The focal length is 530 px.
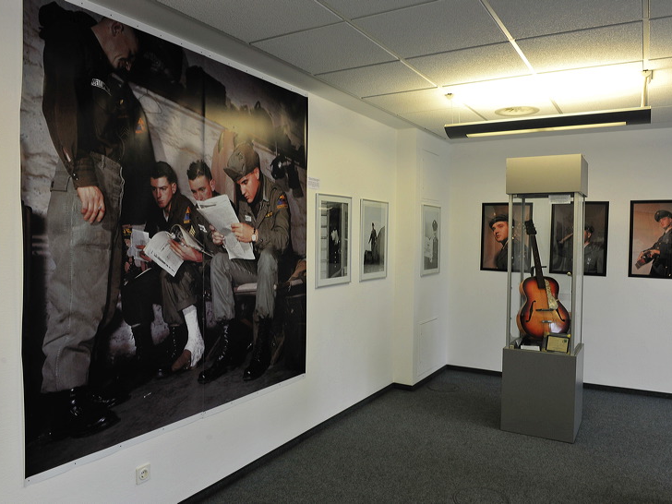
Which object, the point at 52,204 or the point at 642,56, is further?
the point at 642,56

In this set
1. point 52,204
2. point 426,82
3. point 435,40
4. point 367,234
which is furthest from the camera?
point 367,234

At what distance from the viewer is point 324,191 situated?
4.50 m

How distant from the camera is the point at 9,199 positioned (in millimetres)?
2347

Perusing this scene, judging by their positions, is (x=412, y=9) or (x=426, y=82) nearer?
(x=412, y=9)

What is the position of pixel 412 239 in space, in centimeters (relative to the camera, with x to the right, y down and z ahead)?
(83, -14, 571)

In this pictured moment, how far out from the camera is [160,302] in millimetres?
3033

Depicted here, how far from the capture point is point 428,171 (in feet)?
19.7

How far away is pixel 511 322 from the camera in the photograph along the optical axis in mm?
4635

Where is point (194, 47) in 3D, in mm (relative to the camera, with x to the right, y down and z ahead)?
(-869, -1255, 3258)

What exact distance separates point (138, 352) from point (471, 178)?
478 centimetres

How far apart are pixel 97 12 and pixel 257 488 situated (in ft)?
9.79

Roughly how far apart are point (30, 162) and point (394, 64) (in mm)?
2246

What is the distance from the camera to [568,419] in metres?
4.29

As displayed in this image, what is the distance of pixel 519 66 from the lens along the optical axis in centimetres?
348

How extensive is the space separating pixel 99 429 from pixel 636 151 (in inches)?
225

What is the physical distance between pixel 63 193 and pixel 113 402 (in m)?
1.11

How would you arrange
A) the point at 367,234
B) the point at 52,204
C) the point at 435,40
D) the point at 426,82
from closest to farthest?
the point at 52,204 < the point at 435,40 < the point at 426,82 < the point at 367,234

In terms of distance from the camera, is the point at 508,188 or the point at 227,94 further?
the point at 508,188

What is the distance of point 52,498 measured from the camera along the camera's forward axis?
8.33 ft

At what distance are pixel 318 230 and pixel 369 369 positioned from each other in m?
1.70

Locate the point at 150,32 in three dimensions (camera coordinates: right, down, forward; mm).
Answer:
(-1040, -1227, 2978)

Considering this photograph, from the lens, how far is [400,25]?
2842mm
